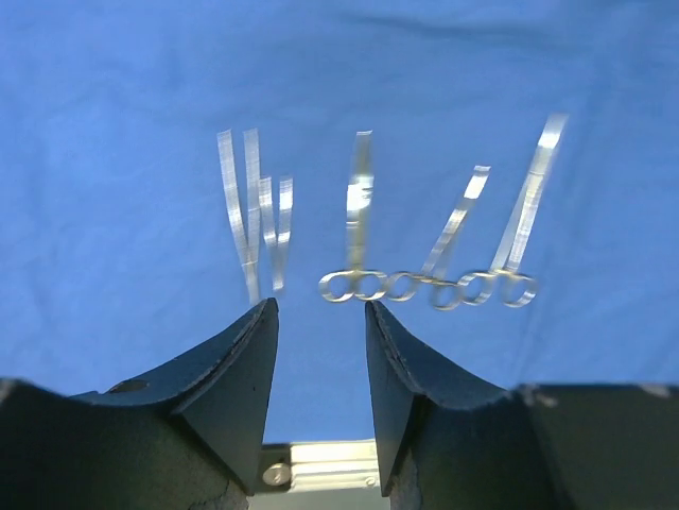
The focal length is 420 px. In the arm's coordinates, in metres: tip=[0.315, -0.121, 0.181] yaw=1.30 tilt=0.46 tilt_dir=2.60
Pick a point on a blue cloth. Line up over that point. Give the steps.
Blue cloth: pixel (121, 275)
Spot straight below the gripper: (303, 184)
Error right in the image: about -0.140 m
Error up in the image: about -0.066 m
Image right, in the arm's axes = (cos(yaw), sin(yaw)) = (cos(1.30), sin(1.30)) = (0.267, 0.964)
Image up, in the arm's axes = (-sin(yaw), cos(yaw)) = (-0.964, 0.267)
Move = error right * image right + error up * image up = -0.140 * (0.267, 0.964) + (-0.066) * (-0.964, 0.267) = (0.026, -0.153) m
Target = tip + move = (0.315, -0.121) + (0.026, -0.153) = (0.341, -0.274) m
Length of the move = sqrt(0.026^2 + (-0.153)^2) = 0.155 m
Lined up to begin with (within 0.02 m)? 0.155 >= 0.02, so no
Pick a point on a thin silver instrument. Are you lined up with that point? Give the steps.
Thin silver instrument: pixel (505, 265)
Spot straight below the gripper: (303, 184)
Error right in the image: about 0.167 m
Error up in the image: about -0.073 m
Image right, in the arm's axes = (cos(yaw), sin(yaw)) = (cos(1.30), sin(1.30)) = (0.267, 0.964)
Image up, in the arm's axes = (-sin(yaw), cos(yaw)) = (-0.964, 0.267)
Move = error right * image right + error up * image up = 0.167 * (0.267, 0.964) + (-0.073) * (-0.964, 0.267) = (0.115, 0.141) m
Target = tip + move = (0.315, -0.121) + (0.115, 0.141) = (0.430, 0.020) m
Length of the move = sqrt(0.115^2 + 0.141^2) = 0.182 m
Lined up (within 0.02 m)? 0.182 >= 0.02, so no
